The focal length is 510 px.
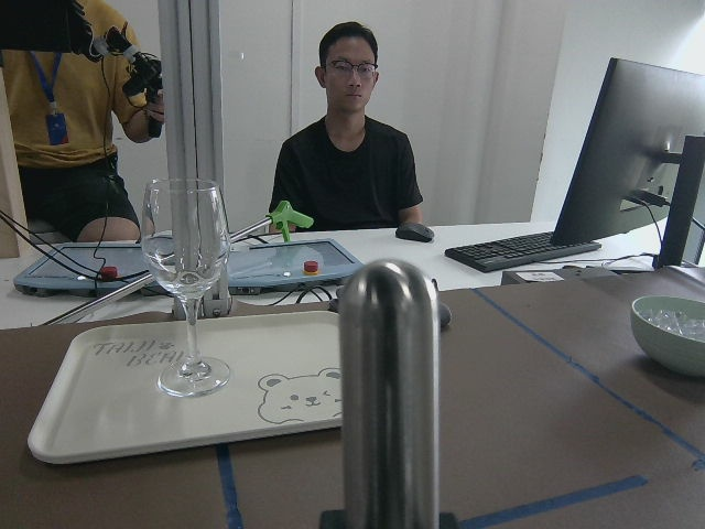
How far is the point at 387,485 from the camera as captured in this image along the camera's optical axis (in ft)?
0.328

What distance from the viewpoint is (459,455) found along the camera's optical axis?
43.2cm

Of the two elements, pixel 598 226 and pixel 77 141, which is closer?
pixel 598 226

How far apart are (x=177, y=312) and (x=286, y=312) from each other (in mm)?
137

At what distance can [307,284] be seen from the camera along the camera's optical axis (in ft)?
3.318

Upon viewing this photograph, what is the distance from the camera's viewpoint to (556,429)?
47.1 cm

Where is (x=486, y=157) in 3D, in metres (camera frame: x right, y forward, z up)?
(0.649, 2.497, 0.538)

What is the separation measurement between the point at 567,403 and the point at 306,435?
26.3 centimetres

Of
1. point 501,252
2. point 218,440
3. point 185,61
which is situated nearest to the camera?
point 218,440

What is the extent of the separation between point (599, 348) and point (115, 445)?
54.0 centimetres

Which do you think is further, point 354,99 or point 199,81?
point 354,99

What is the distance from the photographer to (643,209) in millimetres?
1056

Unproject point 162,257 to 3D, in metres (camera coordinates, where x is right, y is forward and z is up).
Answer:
(-0.164, 0.442, 0.009)

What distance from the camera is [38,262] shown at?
1017mm

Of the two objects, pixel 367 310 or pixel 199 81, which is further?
pixel 199 81

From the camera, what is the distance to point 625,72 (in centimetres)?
80.8

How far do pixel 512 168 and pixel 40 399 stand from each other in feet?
7.310

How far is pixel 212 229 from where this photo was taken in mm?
450

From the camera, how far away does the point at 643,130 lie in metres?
0.923

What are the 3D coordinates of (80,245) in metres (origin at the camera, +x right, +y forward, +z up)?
(-0.597, 1.123, 0.049)

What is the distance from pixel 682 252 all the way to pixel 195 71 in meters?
0.941

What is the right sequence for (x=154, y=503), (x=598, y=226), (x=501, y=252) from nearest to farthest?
(x=154, y=503) → (x=598, y=226) → (x=501, y=252)

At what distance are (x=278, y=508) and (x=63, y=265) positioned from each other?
78.0 centimetres
